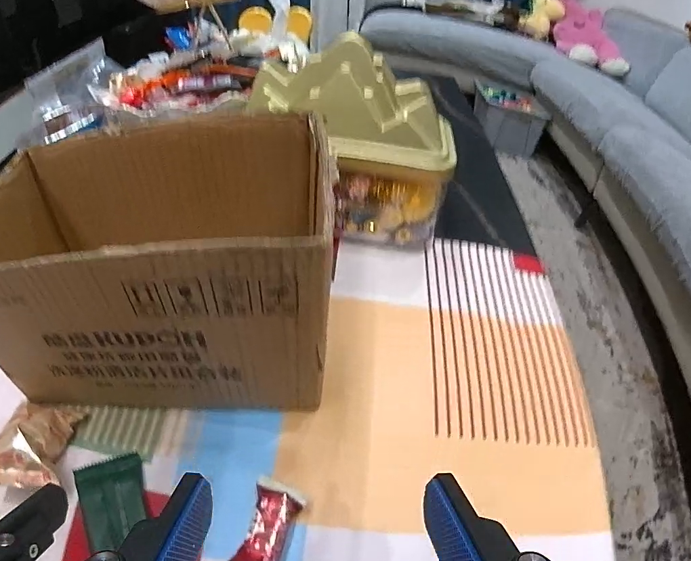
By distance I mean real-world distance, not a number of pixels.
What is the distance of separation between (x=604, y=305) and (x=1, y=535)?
1219mm

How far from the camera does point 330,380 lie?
0.974 ft

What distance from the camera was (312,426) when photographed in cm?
26.9

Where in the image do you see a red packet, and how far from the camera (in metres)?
(268, 531), 0.198 metres

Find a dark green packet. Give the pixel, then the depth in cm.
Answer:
(112,501), 20.6 cm

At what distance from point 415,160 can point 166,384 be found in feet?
0.850

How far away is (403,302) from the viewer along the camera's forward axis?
36.0cm

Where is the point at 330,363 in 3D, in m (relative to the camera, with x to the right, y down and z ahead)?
(-0.011, 0.062, 0.308)

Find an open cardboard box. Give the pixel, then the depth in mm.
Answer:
(150, 301), 183 mm

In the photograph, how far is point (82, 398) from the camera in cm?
24.9

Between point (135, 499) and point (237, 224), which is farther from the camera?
point (237, 224)

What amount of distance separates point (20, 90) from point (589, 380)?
2.067 m

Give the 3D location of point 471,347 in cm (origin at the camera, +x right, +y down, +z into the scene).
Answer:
(10.5, 5.2, 33.1)

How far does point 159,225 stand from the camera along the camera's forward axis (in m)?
0.324

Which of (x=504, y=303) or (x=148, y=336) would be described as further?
(x=504, y=303)

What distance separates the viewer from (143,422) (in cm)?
25.8

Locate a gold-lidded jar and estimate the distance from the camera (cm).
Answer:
(380, 139), 34.2 cm

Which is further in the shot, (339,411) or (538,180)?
(538,180)

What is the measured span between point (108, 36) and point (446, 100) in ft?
5.446

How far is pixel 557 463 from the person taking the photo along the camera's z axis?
0.259m

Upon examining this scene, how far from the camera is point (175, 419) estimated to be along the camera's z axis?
262mm
